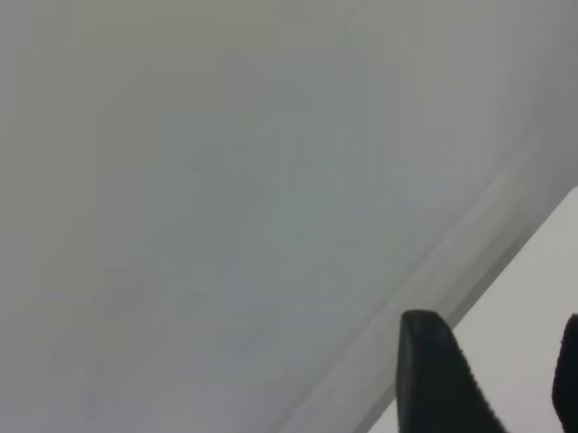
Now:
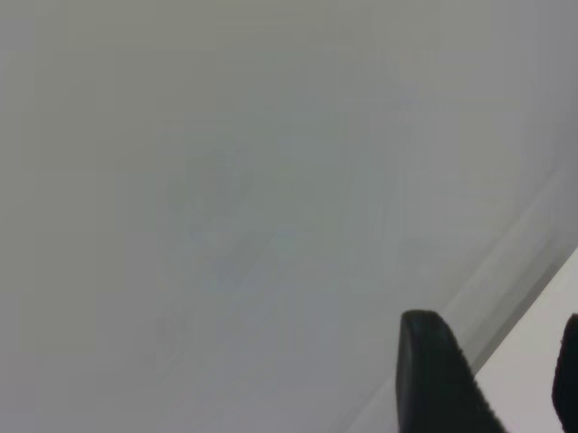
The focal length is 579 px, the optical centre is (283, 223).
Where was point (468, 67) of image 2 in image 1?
[452, 15]
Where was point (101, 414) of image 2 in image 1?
[33, 383]
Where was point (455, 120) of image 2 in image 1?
[434, 73]
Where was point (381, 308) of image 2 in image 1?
[347, 273]
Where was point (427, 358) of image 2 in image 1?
on the gripper
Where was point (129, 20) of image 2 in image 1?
out of view
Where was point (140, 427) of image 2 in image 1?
[79, 397]
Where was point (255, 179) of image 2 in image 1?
[213, 125]
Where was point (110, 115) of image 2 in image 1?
[39, 36]
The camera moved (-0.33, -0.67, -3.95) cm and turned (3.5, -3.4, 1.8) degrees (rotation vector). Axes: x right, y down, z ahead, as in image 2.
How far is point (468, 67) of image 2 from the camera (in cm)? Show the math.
Same point in image 1: (452, 15)
Lens distortion: small
Without the rotation = (452, 15) rotated by (-3.5, 3.4, -1.8) degrees = (480, 45)
Shift in y = 45 - 67 = -22 px
Pixels from centre = 45 - 223 = -178 px
Depth = (focal length * move down - pixels from centre * move ahead) / shift = (579 * (-0.67) - (-178) * (-3.95)) / (-22) = (-387.93 - 703.1) / (-22) = -1091.03 / (-22) = 49.6 cm
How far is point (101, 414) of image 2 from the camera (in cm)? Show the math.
Same point in image 1: (33, 383)
Lens distortion: small
Without the rotation = (33, 383) rotated by (-3.5, 3.4, -1.8) degrees = (74, 425)
Shift in x = 74 - 101 = -27 px
Pixels from centre = 74 - 283 = -209 px
Depth = (focal length * move right - pixels from centre * move ahead) / shift = (579 * (-0.33) - (-209) * (-3.95)) / (-27) = (-191.07 - 825.55) / (-27) = -1016.62 / (-27) = 37.7 cm
